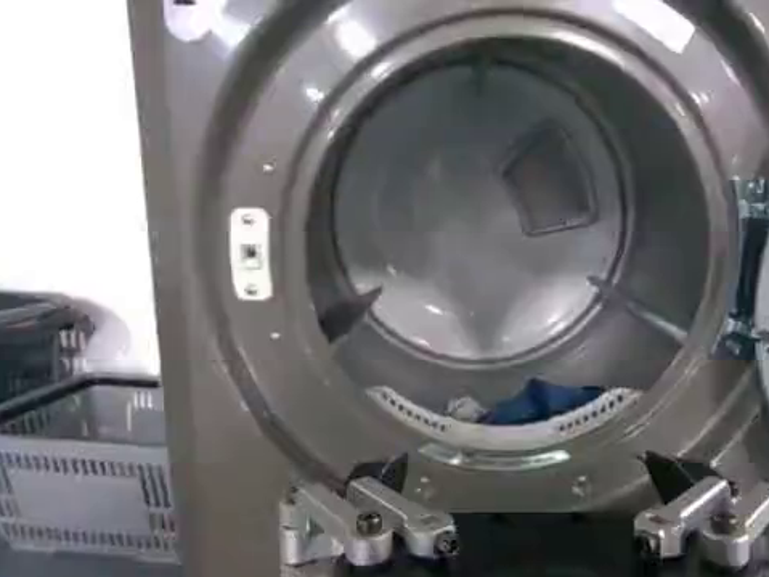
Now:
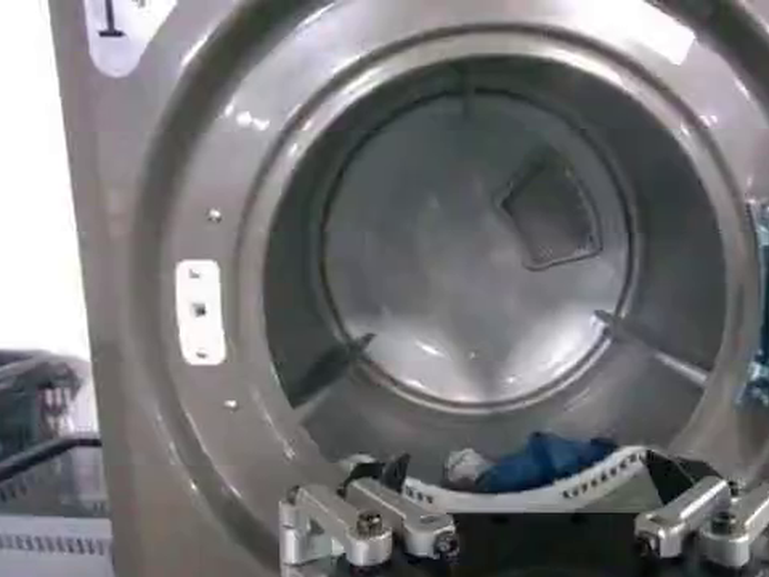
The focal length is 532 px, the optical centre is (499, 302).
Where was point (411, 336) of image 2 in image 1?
[415, 295]
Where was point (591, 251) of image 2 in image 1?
[587, 220]
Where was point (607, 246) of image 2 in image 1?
[602, 216]
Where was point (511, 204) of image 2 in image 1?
[512, 173]
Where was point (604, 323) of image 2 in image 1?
[596, 288]
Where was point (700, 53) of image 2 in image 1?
[698, 44]
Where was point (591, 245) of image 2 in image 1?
[587, 214]
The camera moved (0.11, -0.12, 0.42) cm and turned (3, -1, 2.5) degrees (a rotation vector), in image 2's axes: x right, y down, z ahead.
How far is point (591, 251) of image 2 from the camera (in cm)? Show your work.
In image 1: (587, 220)
Lens distortion: small
Without the rotation = (587, 220) rotated by (-3, 1, -2.5) degrees = (593, 244)
Shift in y = 244 - 251 = -7 px, too small to triangulate
Depth ~ 7.6 cm
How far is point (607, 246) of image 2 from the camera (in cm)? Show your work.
In image 1: (602, 216)
Lens distortion: small
Without the rotation = (602, 216) rotated by (-3, 1, -2.5) degrees = (608, 240)
Shift in y = 240 - 246 = -6 px, too small to triangulate
Depth ~ 7.6 cm
